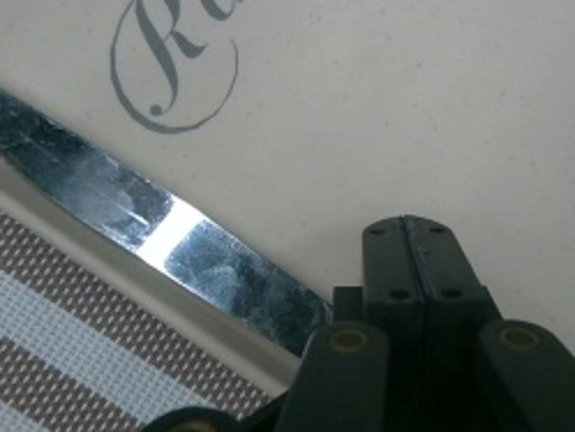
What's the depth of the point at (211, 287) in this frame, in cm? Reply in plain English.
Measured from the camera, the point at (211, 287) is 11.9 centimeters away.
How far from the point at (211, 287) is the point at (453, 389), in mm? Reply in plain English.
As the crow flies, the point at (453, 389) to the point at (211, 287) is 62 millimeters.
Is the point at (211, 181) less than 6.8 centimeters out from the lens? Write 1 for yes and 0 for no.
0
